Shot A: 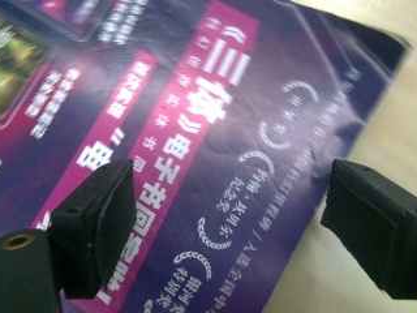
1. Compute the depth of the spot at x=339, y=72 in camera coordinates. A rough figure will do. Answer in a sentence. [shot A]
The distance from the camera to the spot at x=339, y=72 is 0.10 m.
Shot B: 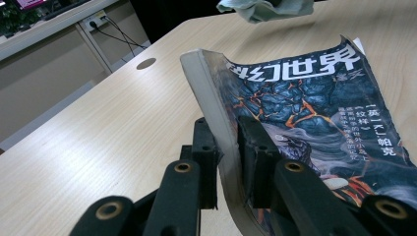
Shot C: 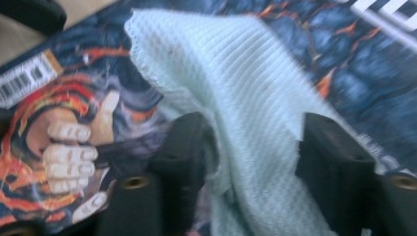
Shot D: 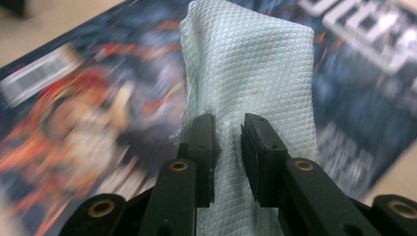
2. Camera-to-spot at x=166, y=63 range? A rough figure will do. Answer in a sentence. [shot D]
The depth at the spot at x=166, y=63 is 0.13 m.
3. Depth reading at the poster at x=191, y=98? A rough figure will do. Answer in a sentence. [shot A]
The poster at x=191, y=98 sits 0.10 m from the camera.
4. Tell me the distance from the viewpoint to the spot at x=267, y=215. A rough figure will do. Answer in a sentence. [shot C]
The spot at x=267, y=215 sits 0.09 m from the camera.
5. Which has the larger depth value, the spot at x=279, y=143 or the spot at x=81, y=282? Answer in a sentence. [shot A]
As for the spot at x=279, y=143 and the spot at x=81, y=282, the farther away is the spot at x=279, y=143.
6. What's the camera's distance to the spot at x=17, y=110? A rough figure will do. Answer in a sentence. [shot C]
From where the picture was taken, the spot at x=17, y=110 is about 0.14 m away.
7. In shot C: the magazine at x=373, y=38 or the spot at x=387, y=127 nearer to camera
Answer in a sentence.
Of the spot at x=387, y=127 and the magazine at x=373, y=38, the one nearer the lens is the spot at x=387, y=127.
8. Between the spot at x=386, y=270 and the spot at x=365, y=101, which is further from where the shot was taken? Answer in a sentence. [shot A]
Of the spot at x=365, y=101 and the spot at x=386, y=270, the one farther from the camera is the spot at x=365, y=101.
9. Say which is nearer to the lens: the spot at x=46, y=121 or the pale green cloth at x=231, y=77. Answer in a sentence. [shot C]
Comparing how far the spot at x=46, y=121 and the pale green cloth at x=231, y=77 are from the camera, the nearer is the pale green cloth at x=231, y=77.
